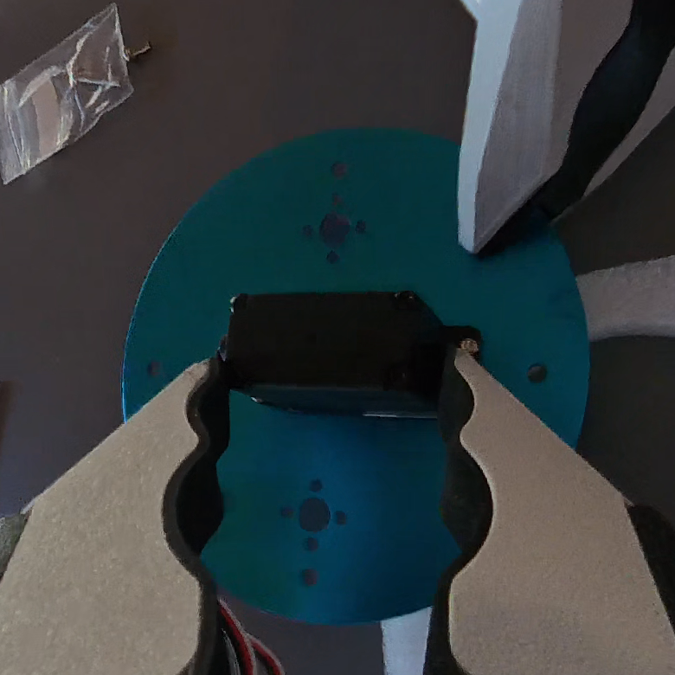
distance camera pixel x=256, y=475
165 millimeters
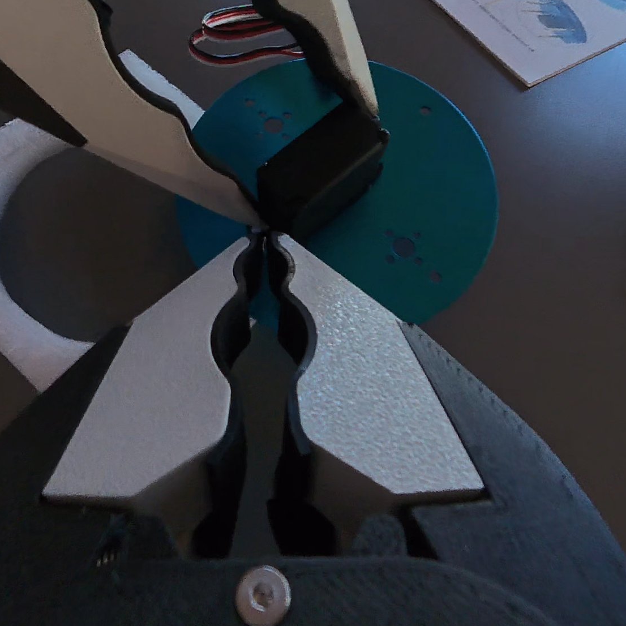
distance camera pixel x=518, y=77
246 millimeters
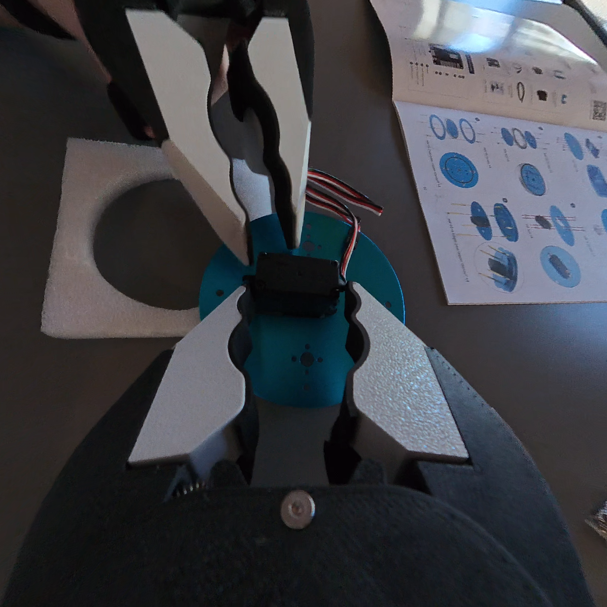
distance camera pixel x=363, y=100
271 millimeters
